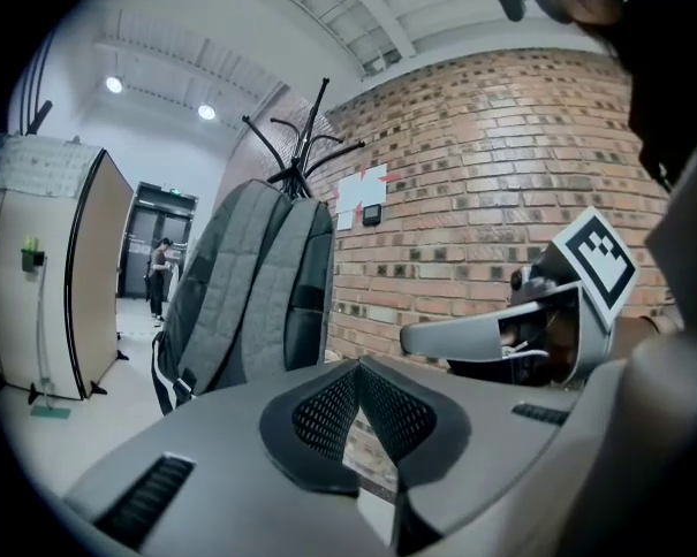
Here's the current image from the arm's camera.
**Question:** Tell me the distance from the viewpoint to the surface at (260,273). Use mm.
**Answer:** Approx. 271mm

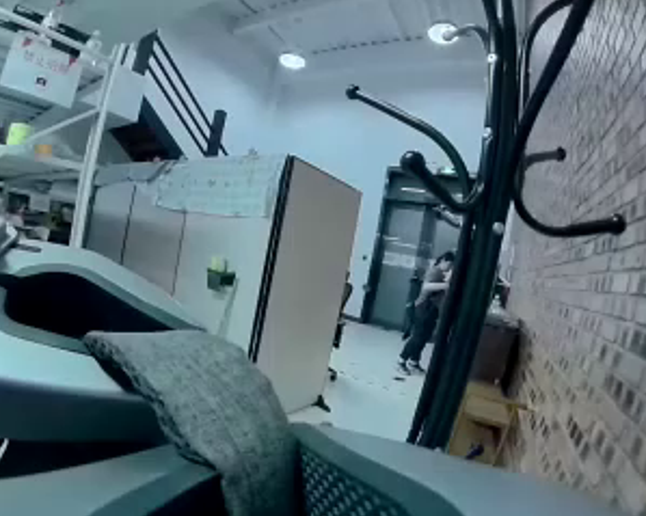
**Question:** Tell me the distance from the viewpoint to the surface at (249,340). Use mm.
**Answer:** Approx. 1902mm

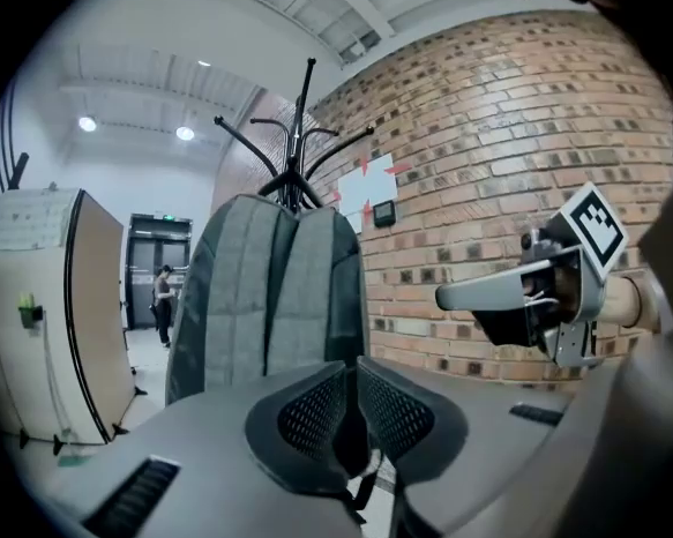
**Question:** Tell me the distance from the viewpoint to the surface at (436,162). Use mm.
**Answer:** Approx. 497mm

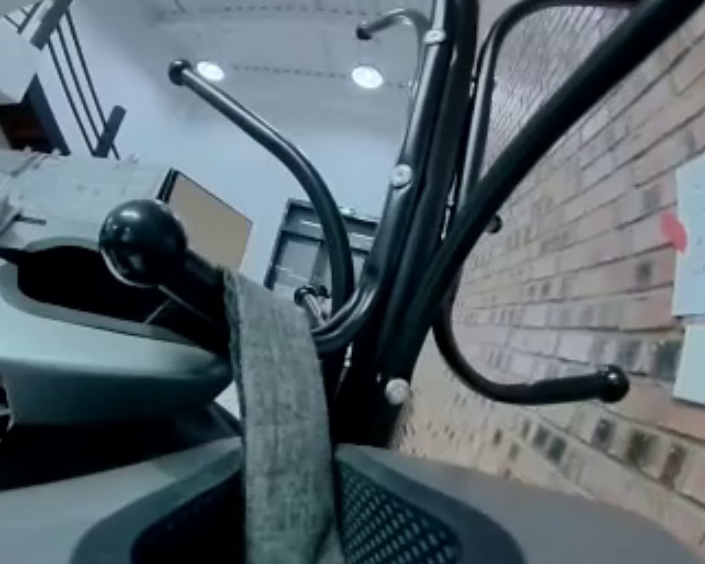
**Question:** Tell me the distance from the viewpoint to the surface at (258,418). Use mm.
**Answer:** Approx. 87mm

